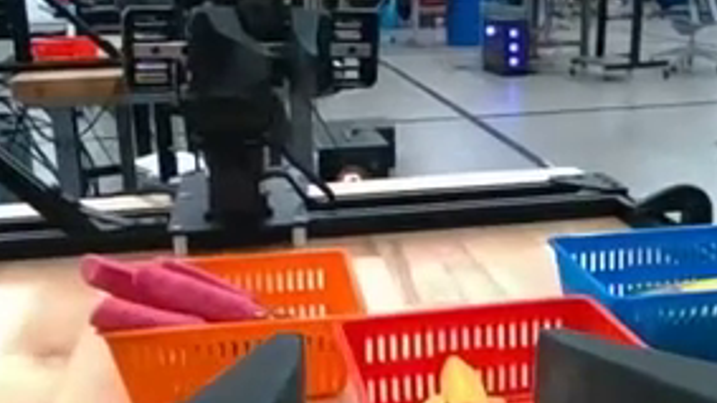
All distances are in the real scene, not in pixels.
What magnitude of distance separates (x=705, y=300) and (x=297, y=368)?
44.7 centimetres

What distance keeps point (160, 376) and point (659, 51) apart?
17.370 ft

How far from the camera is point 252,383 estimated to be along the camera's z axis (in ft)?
0.282

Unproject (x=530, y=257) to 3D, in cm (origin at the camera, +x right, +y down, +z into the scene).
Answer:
(14.7, 4.8, 70.1)

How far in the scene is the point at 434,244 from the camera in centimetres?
74.5

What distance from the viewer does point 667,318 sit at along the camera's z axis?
487mm

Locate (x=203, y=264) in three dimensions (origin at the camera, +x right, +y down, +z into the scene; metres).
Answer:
(-0.105, 0.043, 0.559)

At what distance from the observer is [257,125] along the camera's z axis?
71.8 centimetres

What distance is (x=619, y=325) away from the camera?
44.4 cm

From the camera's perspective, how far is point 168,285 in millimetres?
493

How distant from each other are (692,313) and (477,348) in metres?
0.133

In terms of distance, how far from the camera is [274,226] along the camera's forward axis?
29.47 inches

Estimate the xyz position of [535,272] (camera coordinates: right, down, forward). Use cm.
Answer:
(14.4, 5.8, 66.9)

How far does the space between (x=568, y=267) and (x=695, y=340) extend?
0.303ft

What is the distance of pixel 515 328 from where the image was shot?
473mm

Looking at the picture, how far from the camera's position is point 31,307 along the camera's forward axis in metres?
0.632
